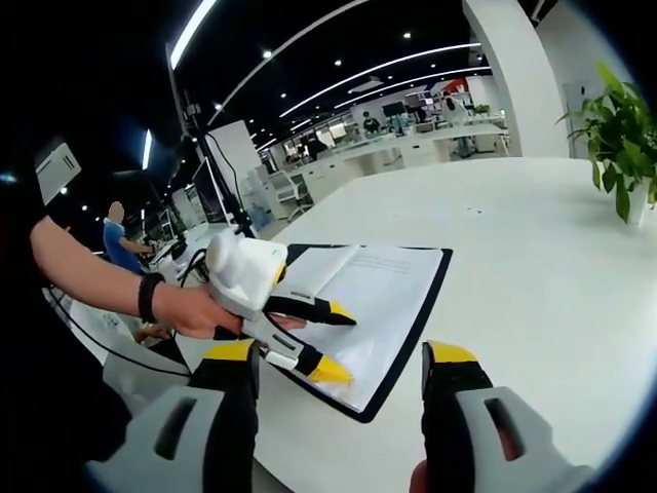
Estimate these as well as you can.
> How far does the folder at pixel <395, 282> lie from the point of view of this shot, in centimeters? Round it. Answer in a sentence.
Seen from the camera, the folder at pixel <395, 282> lies at a depth of 34 cm.
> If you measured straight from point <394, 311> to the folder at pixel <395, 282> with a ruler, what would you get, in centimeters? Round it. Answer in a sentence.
The 3D distance between point <394, 311> and the folder at pixel <395, 282> comes to 6 cm.
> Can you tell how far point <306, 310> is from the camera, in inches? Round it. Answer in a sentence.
Point <306, 310> sits 11 in from the camera.
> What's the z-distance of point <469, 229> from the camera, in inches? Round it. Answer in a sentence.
The depth of point <469, 229> is 15 in.
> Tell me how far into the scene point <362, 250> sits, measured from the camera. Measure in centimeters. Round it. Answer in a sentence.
Seen from the camera, point <362, 250> lies at a depth of 47 cm.
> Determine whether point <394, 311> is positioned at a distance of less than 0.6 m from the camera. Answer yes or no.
yes
